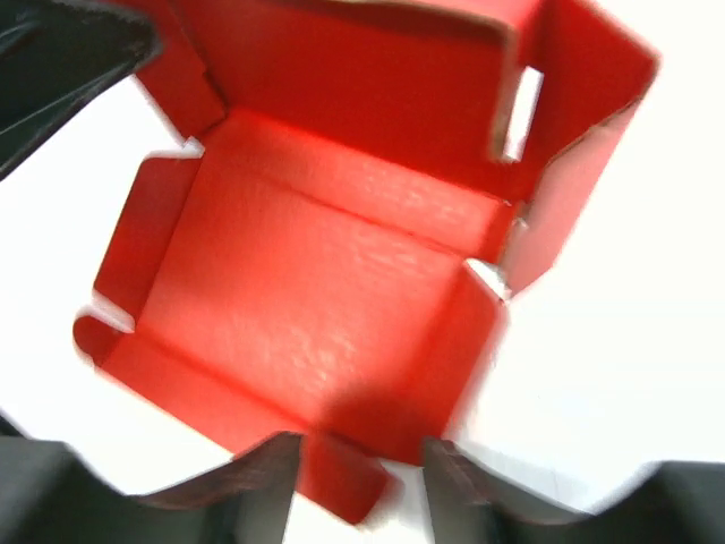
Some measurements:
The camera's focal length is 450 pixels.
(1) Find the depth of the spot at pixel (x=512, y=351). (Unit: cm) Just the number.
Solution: 15.0
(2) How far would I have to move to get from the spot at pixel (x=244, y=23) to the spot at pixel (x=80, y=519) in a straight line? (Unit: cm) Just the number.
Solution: 14.2
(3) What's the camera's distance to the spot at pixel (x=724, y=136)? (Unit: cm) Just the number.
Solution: 13.0
